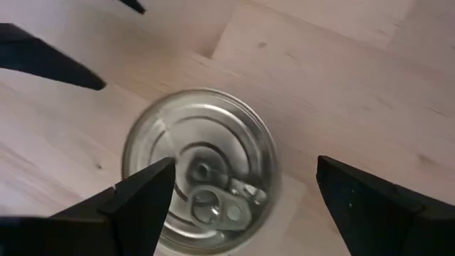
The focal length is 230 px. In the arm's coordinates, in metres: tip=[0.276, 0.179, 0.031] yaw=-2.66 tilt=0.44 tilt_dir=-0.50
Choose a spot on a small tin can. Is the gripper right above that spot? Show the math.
Small tin can: at (200, 169)
Spot straight below the gripper: (249, 165)
Offset right in the picture: about -0.026 m
Offset up in the picture: about -0.004 m
Picture right, in the arm's axes = (cos(yaw), sin(yaw)) = (cos(-2.66), sin(-2.66)) = (-0.886, -0.463)
Picture up, in the arm's axes = (-sin(yaw), cos(yaw)) = (0.463, -0.886)
Move = offset right * picture right + offset up * picture up = -0.026 * (-0.886, -0.463) + (-0.004) * (0.463, -0.886) = (0.021, 0.016) m
Goal = tip + move = (0.276, 0.179) + (0.021, 0.016) = (0.297, 0.195) m
Distance to move = sqrt(0.021^2 + 0.016^2) = 0.026 m
Lined up (within 0.02 m)? 0.026 >= 0.02, so no
